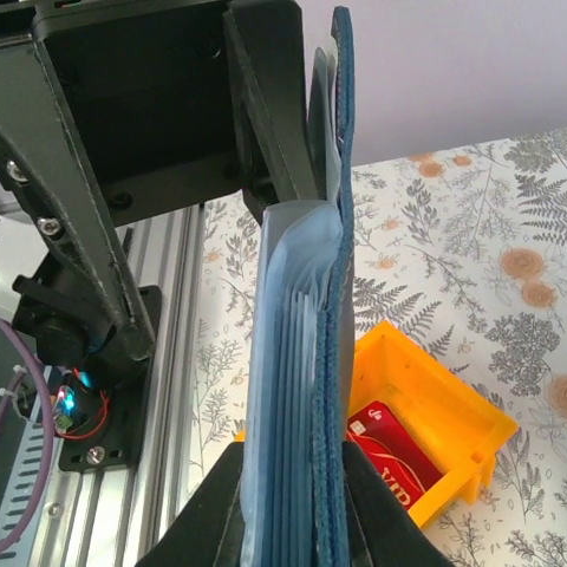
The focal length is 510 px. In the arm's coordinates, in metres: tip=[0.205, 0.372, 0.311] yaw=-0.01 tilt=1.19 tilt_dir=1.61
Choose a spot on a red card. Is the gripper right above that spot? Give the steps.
Red card: at (403, 466)
Going straight down, the gripper lands at: (299, 468)
Gap right in the image ≈ 0.034 m
Gap up in the image ≈ 0.115 m
Image right, in the arm's axes = (cos(yaw), sin(yaw)) = (cos(-0.01), sin(-0.01)) = (1.000, -0.010)
Image up, in the arm's axes = (-sin(yaw), cos(yaw)) = (0.010, 1.000)
Move = gap right × image right + gap up × image up = 0.034 × (1.000, -0.010) + 0.115 × (0.010, 1.000) = (0.035, 0.115) m
Goal = tip + move = (0.205, 0.372) + (0.035, 0.115) = (0.240, 0.487) m
Length of the move = √(0.035² + 0.115²) = 0.120 m
Lined up (within 0.02 m)? 0.120 ≥ 0.02, so no
